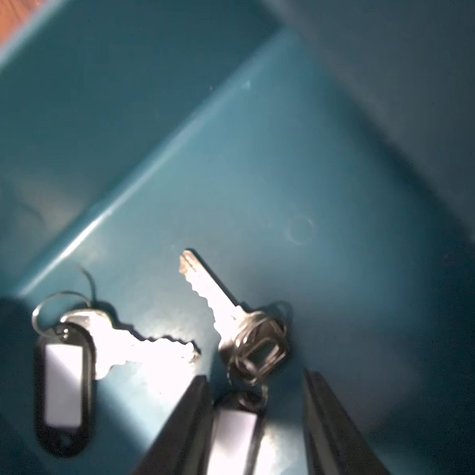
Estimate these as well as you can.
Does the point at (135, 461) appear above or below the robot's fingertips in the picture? In the picture, the point at (135, 461) is below the robot's fingertips.
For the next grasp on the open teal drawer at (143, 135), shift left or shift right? I'd say left.
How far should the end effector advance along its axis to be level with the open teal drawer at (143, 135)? Close to 3.9 centimeters.
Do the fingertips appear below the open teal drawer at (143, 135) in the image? Yes.
